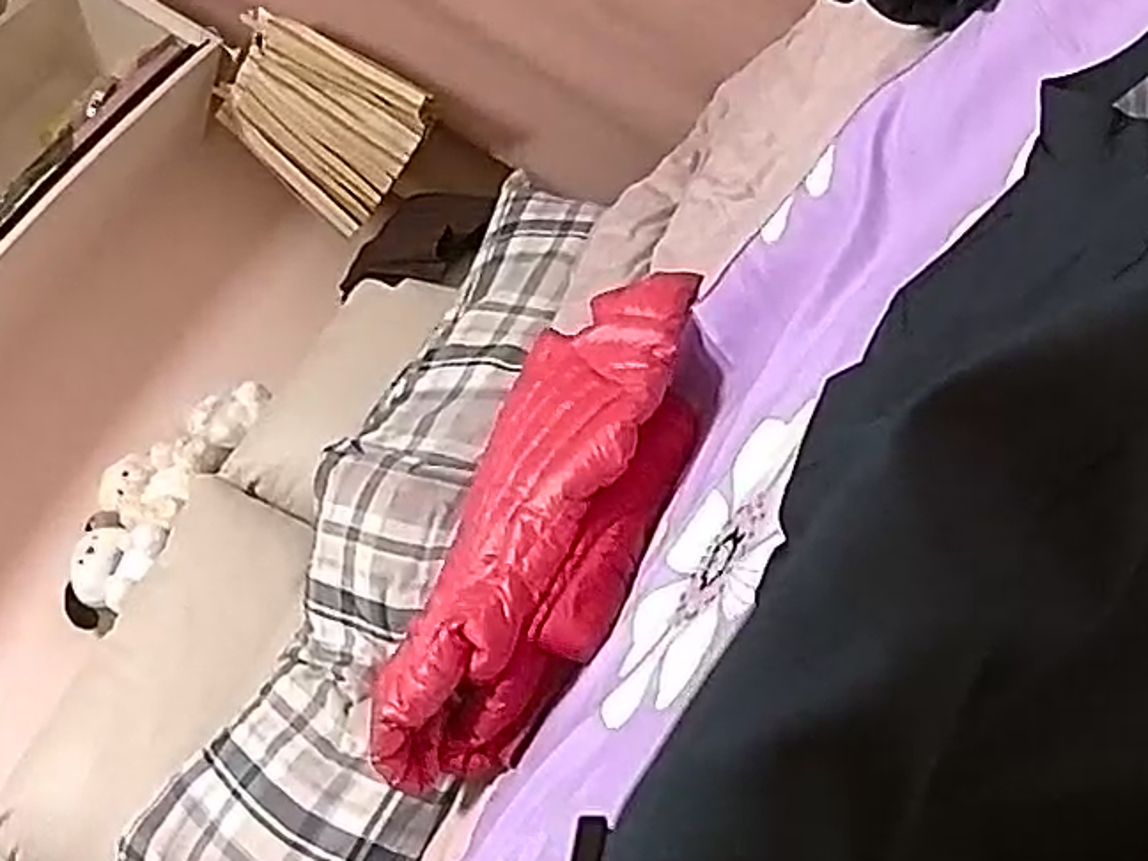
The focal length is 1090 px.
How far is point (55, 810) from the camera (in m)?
1.342
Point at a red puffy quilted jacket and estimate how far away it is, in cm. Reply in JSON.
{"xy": [557, 500], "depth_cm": 100.2}
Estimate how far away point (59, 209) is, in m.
1.581
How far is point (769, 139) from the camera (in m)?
1.301
